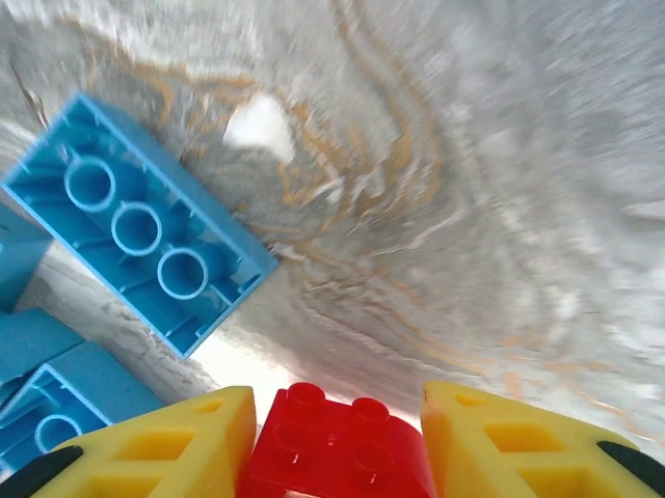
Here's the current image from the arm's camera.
**Is the surface at <589, 362> more than 5 cm from where the picture was taken?**
yes

**the depth at the small red lego near <338, 445>?**
8.0 cm

**In this picture, how far from the camera is the surface at <128, 221>?**
10.3 cm

